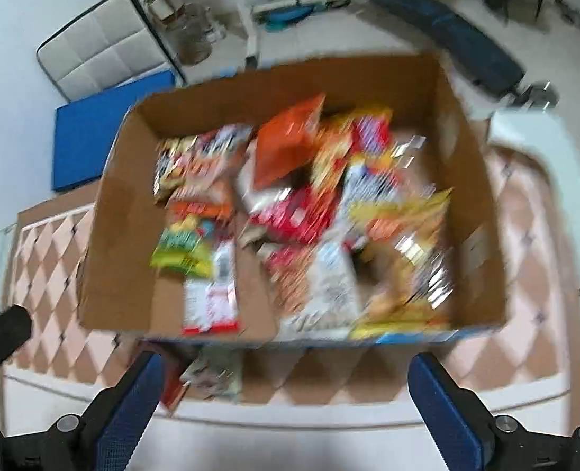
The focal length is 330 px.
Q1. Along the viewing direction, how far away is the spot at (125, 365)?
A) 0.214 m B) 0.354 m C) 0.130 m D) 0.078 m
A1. B

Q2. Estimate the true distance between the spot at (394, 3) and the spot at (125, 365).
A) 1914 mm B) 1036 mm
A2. A

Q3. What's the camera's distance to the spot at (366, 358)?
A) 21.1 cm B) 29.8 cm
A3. B

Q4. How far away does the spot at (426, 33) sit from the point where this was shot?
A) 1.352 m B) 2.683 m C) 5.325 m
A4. A

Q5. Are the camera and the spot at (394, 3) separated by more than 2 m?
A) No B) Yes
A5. A

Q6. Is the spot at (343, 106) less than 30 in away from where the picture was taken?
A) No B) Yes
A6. B

